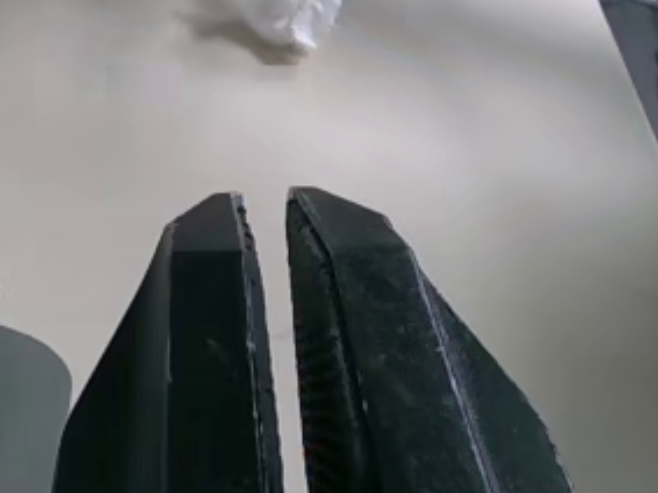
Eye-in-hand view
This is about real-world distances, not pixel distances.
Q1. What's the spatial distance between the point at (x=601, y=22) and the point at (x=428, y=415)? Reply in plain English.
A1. The 3D distance between the point at (x=601, y=22) and the point at (x=428, y=415) comes to 37.4 cm.

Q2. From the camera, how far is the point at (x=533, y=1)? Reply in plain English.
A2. The depth of the point at (x=533, y=1) is 40.3 cm.

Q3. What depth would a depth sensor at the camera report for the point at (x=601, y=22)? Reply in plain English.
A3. The camera's distance to the point at (x=601, y=22) comes out to 40.8 cm.

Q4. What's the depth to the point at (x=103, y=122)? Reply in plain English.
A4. Along the camera's viewing axis, the point at (x=103, y=122) is 25.1 cm out.

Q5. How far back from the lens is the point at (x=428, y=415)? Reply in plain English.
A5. The picture puts the point at (x=428, y=415) at a depth of 6.7 cm.

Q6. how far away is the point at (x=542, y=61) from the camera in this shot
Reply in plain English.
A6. The point at (x=542, y=61) is at a depth of 36.3 cm.

